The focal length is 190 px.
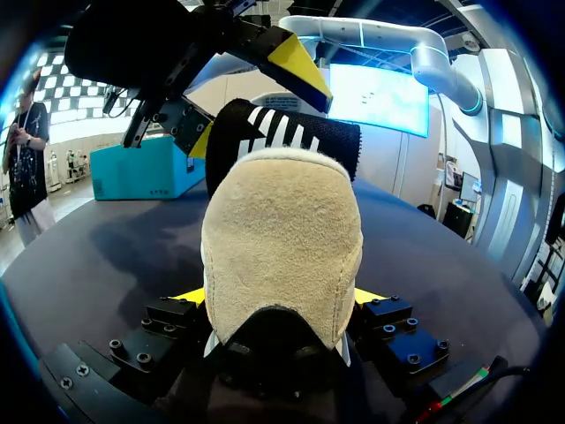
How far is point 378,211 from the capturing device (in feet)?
1.268

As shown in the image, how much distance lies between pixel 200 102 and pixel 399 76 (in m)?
2.396

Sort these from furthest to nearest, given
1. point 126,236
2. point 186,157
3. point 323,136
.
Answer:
point 186,157 → point 126,236 → point 323,136

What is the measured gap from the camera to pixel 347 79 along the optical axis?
1.418 metres

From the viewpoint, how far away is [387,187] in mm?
2226

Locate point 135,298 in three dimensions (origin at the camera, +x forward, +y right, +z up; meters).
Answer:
(0.120, -0.132, -0.075)

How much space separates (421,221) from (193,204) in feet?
1.686

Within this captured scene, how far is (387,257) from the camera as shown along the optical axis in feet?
0.711

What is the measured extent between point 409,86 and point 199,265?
6.951ft

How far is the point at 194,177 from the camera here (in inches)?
18.91

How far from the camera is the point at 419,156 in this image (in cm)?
203.2

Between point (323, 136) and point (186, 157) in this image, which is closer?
point (323, 136)

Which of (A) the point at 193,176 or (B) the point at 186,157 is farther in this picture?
(A) the point at 193,176

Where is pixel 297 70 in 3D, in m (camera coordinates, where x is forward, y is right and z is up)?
(0.068, 0.008, 0.069)

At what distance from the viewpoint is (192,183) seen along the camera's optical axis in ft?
1.532

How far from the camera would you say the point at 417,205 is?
2.311 m

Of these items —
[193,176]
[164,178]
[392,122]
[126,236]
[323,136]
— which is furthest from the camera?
[392,122]

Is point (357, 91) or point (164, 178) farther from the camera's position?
point (357, 91)

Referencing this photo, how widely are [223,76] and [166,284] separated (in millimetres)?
2602

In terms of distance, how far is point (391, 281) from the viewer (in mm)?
172

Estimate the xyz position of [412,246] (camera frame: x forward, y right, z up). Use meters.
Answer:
(0.247, 0.215, -0.048)

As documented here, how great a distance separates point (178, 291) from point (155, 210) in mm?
234

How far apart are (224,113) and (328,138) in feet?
0.169
